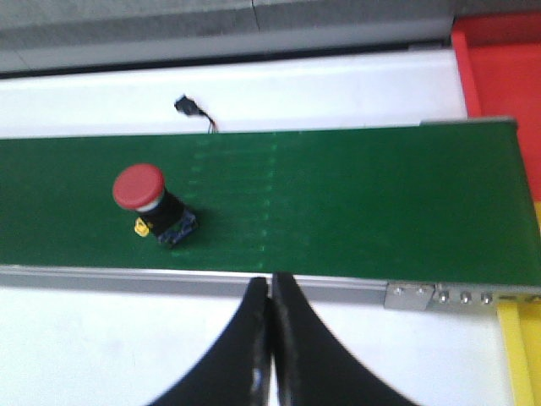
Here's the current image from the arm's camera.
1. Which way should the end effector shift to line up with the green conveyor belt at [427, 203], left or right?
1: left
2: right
2
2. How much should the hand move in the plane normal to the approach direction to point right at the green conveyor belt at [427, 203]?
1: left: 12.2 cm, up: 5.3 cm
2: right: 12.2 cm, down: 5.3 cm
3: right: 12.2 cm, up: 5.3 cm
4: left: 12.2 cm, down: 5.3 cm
2
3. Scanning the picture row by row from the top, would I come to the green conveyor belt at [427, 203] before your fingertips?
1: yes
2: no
1
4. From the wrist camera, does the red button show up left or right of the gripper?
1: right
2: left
2
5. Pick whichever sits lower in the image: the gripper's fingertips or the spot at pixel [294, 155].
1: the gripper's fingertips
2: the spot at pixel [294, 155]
1
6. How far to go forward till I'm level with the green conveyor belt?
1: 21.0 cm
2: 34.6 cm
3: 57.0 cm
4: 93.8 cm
1
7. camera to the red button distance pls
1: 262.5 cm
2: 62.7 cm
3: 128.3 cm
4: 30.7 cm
4
